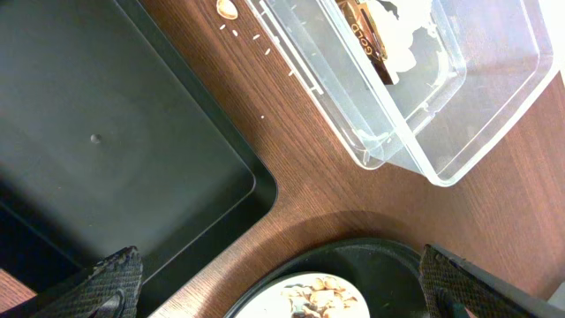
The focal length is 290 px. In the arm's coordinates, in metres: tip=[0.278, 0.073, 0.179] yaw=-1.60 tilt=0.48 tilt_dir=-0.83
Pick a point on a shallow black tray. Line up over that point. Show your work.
Shallow black tray: at (132, 168)
Spot straight below the gripper: (212, 169)
Error right in the image ≈ -0.068 m
Error up in the image ≈ 0.005 m
Image right, in the arm's axes = (cos(yaw), sin(yaw)) = (cos(-1.60), sin(-1.60)) = (-0.029, -1.000)
Image up, in the arm's axes = (-sin(yaw), cos(yaw)) = (1.000, -0.029)
Move = error right × image right + error up × image up = -0.068 × (-0.029, -1.000) + 0.005 × (1.000, -0.029) = (0.007, 0.068) m
Target = tip + move = (0.278, 0.073) + (0.007, 0.068) = (0.285, 0.141) m
Distance to move = √(0.007² + 0.068²) = 0.068 m
Lined up before moving (within 0.02 m)? 0.068 ≥ 0.02, so no
